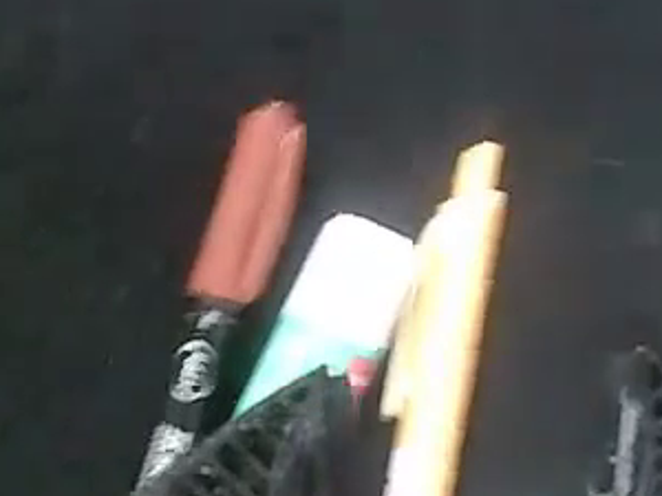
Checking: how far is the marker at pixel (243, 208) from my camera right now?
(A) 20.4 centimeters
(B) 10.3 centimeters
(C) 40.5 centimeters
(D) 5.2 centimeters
(A) 20.4 centimeters
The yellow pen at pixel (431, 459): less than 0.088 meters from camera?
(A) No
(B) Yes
(A) No
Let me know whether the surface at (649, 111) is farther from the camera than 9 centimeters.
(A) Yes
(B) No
(A) Yes
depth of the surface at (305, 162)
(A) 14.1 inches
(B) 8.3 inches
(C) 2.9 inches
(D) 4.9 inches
(B) 8.3 inches
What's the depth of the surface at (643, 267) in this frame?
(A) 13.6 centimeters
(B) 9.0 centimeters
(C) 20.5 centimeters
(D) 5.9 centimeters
(C) 20.5 centimeters
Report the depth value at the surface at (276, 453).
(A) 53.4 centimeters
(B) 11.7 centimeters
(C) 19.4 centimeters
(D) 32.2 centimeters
(B) 11.7 centimeters
